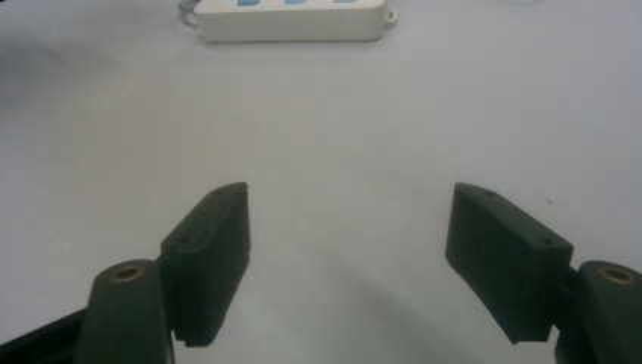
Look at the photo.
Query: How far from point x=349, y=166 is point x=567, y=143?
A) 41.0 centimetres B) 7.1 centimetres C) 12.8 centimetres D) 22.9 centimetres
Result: C)
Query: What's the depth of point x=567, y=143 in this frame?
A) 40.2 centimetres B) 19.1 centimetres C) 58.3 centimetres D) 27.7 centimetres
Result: B)
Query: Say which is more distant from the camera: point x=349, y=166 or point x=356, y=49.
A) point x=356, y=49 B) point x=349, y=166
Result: A)
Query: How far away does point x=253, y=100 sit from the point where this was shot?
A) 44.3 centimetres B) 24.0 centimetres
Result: B)
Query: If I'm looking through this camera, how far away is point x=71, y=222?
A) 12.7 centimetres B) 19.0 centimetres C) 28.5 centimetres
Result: B)
